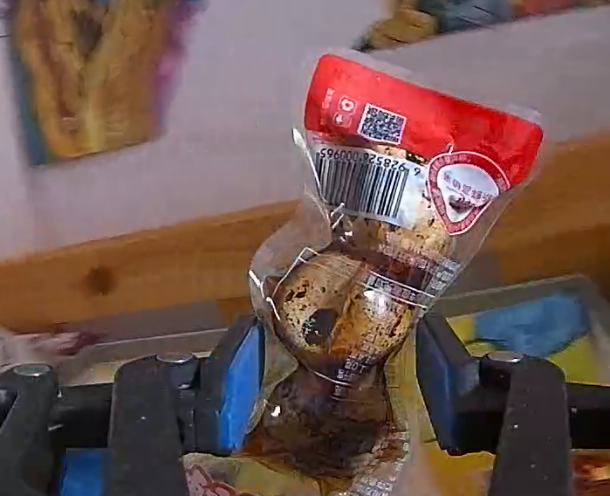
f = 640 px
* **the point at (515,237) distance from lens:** 0.395 meters.
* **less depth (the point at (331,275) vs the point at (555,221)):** The point at (331,275).
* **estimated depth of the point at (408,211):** 0.136 meters.
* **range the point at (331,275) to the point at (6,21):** 0.495 meters.
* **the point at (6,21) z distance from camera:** 0.503 meters.
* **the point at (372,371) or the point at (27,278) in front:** The point at (372,371).
